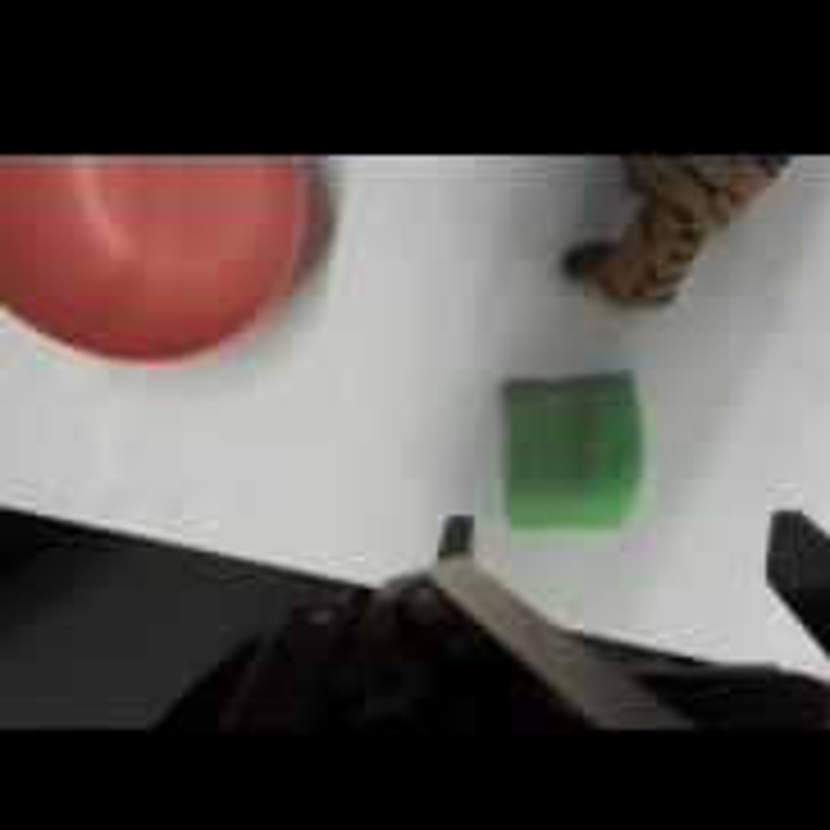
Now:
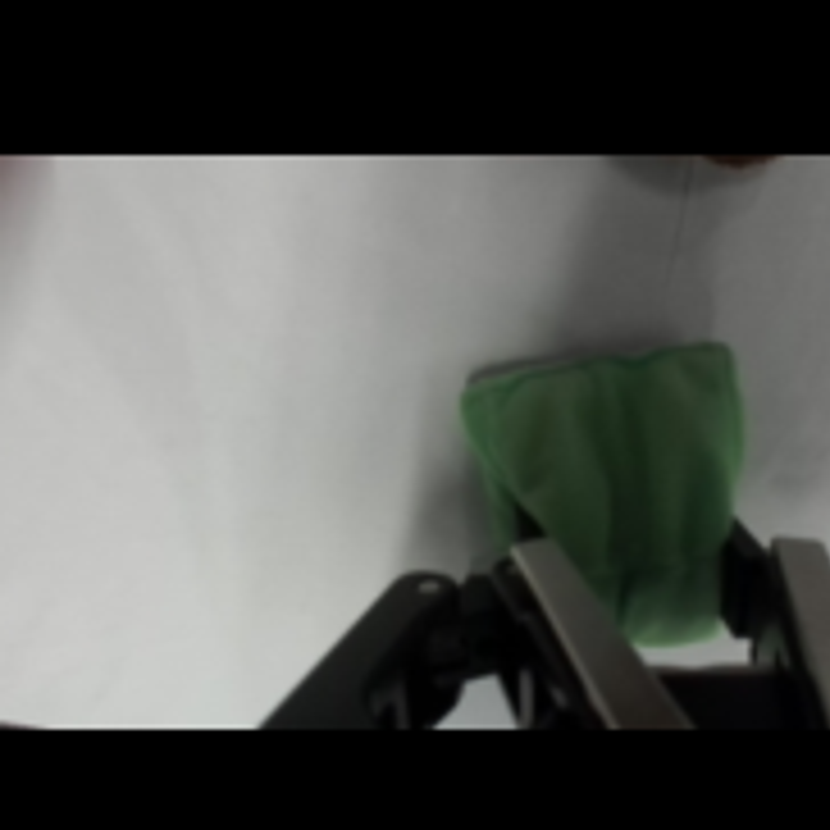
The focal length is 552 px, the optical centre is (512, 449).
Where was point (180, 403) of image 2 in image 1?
[372, 398]
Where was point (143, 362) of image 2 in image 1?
[358, 378]
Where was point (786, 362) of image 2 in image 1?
[670, 393]
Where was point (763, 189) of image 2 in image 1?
[659, 313]
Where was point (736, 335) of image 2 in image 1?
[646, 379]
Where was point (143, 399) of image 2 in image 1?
[355, 395]
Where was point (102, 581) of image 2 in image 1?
[320, 485]
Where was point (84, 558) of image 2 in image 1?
[313, 472]
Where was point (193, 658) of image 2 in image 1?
[360, 529]
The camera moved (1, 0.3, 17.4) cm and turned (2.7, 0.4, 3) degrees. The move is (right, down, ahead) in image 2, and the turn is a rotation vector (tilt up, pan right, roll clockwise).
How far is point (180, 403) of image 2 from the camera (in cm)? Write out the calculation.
Match in image 1: (372, 398)
Lens distortion: small
With the camera's turn undone = (372, 398) rotated by (-2.7, -0.4, -3) degrees = (367, 432)
Shift in x = 367 - 180 = 187 px
Pixels from centre = 367 - 512 = -145 px
Depth = (focal length × move right - pixels from centre × move ahead) / shift = (552 × 1 - (-145) × 17.4) / 187 = (552 - (-2523)) / 187 = 3075 / 187 = 16.4 cm
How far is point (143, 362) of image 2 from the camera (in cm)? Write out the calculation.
Match in image 1: (358, 378)
Lens distortion: small
With the camera's turn undone = (358, 378) rotated by (-2.7, -0.4, -3) degrees = (352, 412)
Shift in x = 352 - 143 = 209 px
Pixels from centre = 352 - 512 = -160 px
Depth = (focal length × move right - pixels from centre × move ahead) / shift = (552 × 1 - (-160) × 17.4) / 209 = (552 - (-2784)) / 209 = 3336 / 209 = 16.0 cm
